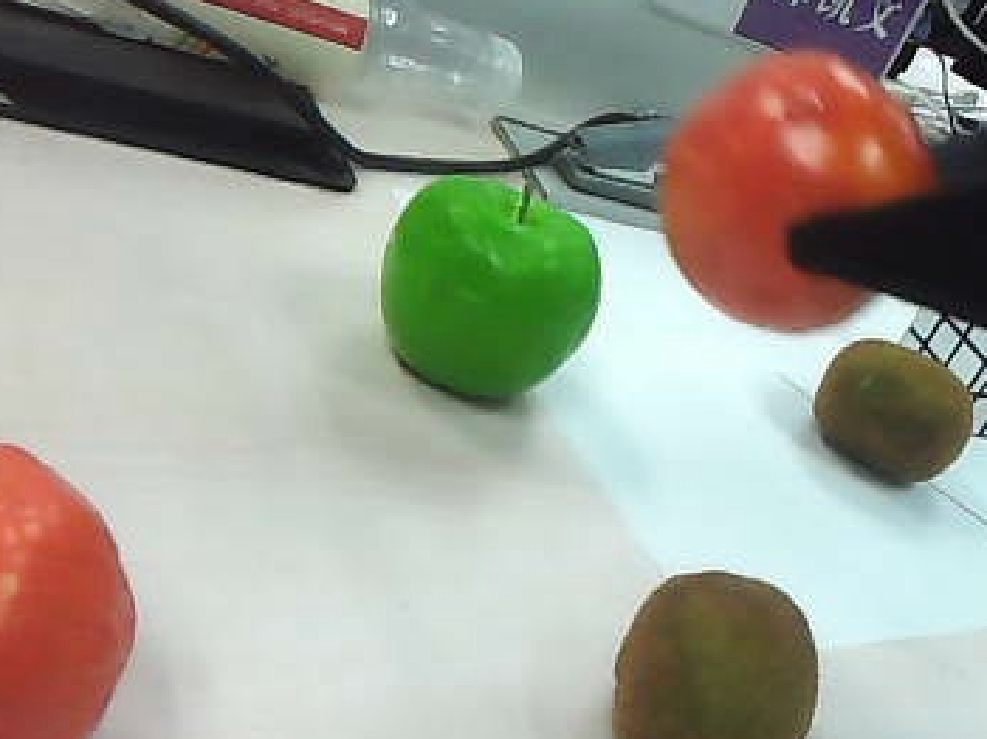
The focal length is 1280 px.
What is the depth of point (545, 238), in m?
0.46
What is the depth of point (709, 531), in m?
0.48
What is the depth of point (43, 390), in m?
0.38
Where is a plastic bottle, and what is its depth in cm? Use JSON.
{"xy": [328, 15], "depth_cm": 59.9}
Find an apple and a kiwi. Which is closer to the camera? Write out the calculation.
Apple: at (492, 275), depth ≈ 44.1 cm
Kiwi: at (717, 672), depth ≈ 34.3 cm
Compare the depths: 34.3 < 44.1
Answer: kiwi
